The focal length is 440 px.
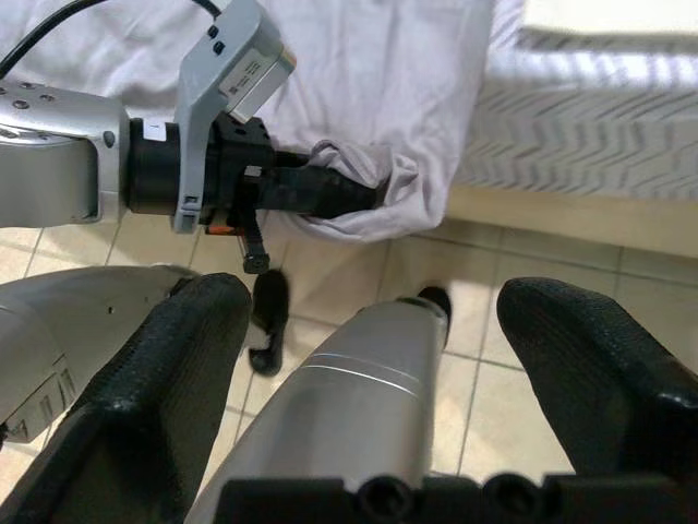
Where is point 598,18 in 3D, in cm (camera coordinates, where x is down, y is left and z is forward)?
(-17.3, -17.8, 31.7)

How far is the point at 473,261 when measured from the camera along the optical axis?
0.72m

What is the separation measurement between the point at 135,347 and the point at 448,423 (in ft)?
2.29

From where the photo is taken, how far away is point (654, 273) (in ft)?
2.20

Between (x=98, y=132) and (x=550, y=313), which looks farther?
(x=98, y=132)

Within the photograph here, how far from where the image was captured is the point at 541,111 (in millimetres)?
372

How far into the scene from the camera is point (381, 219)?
275 millimetres

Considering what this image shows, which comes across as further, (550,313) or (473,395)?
(473,395)

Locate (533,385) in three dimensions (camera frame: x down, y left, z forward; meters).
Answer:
(0.027, -0.038, 0.093)

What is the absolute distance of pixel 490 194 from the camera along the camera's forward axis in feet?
1.75

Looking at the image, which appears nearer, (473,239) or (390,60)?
(390,60)

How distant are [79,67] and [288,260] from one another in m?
0.45

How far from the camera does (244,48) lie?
171 millimetres

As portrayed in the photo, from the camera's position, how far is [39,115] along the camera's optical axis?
7.21 inches

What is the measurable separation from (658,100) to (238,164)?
1.054 ft

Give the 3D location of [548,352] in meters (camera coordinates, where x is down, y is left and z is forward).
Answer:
(0.018, -0.038, 0.085)

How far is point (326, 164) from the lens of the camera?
10.26 inches

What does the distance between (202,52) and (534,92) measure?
0.27 metres

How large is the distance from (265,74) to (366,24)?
0.20 meters

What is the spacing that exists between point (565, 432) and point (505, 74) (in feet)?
1.07

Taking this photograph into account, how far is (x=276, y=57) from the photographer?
0.18m

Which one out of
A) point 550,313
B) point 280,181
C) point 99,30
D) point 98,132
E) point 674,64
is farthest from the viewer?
point 99,30

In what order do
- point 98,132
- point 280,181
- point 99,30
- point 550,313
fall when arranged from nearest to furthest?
point 550,313 → point 98,132 → point 280,181 → point 99,30
